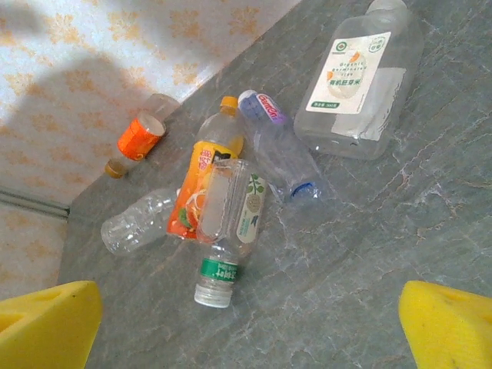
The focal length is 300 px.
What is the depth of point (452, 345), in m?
0.073
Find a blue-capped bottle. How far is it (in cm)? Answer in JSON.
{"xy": [287, 165], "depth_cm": 29.9}
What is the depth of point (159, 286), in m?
0.442
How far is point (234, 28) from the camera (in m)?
0.495
